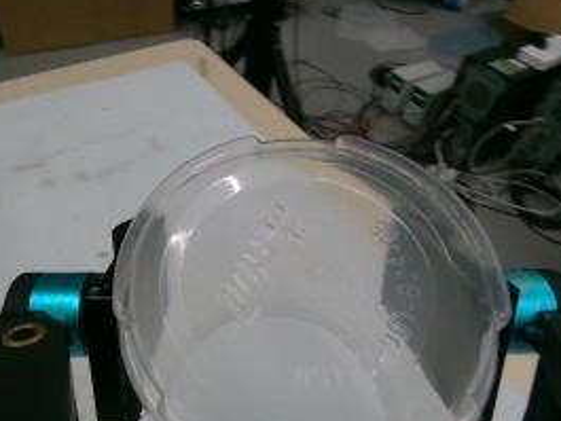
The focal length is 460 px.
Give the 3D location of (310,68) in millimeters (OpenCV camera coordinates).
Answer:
(124, -627, 2087)

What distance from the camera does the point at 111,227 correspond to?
1.505 ft

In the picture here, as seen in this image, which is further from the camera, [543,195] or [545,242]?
[543,195]

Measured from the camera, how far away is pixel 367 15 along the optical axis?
2.54 metres

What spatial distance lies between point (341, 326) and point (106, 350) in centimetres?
4.4

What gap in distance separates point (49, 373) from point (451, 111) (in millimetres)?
1701

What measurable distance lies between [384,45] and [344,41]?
0.639 ft

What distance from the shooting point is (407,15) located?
2594 mm

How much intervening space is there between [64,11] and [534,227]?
188.4 cm

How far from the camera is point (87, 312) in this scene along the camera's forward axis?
8.1cm

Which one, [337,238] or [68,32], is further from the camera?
[68,32]

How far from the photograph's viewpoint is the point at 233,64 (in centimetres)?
160.7

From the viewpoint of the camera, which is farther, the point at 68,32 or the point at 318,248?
the point at 68,32

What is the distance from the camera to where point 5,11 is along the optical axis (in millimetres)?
1678

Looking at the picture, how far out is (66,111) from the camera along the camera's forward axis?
58.2cm

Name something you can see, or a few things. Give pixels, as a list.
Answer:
- top clear plastic cup (310,299)

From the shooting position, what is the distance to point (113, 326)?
8.1 cm

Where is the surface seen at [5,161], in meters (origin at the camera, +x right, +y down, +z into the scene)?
(-0.319, -0.057, 0.501)
